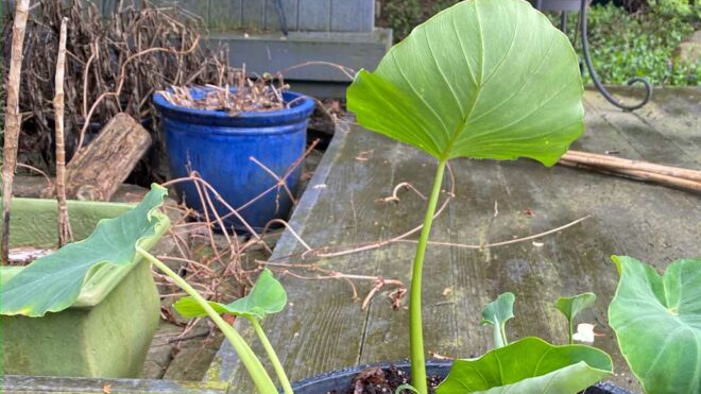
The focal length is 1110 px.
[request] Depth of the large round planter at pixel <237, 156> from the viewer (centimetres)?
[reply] 265.1 cm
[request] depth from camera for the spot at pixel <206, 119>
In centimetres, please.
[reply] 258.9 cm
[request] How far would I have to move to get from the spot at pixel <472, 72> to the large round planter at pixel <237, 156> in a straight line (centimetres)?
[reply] 164.6 cm
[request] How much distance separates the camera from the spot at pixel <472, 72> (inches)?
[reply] 42.6 in
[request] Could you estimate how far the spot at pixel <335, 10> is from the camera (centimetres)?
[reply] 336.9 cm
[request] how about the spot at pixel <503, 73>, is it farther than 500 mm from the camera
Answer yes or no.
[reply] yes
